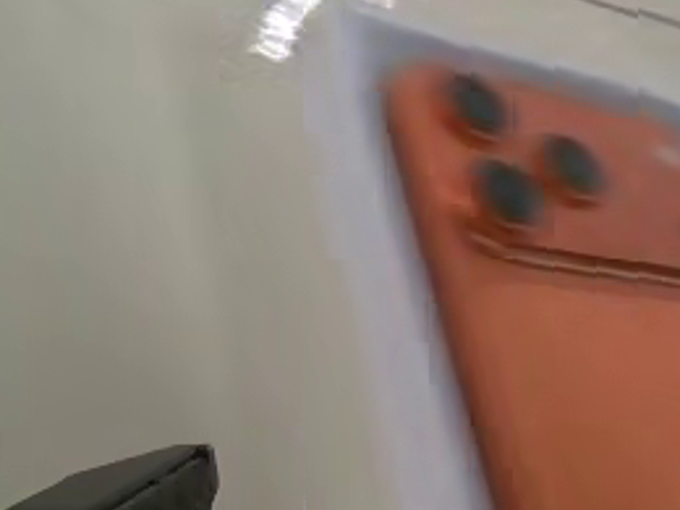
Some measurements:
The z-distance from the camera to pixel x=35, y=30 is 18.3 cm.
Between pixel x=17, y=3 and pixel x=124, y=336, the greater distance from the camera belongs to pixel x=17, y=3.
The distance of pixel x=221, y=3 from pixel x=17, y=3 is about 3.9 cm.
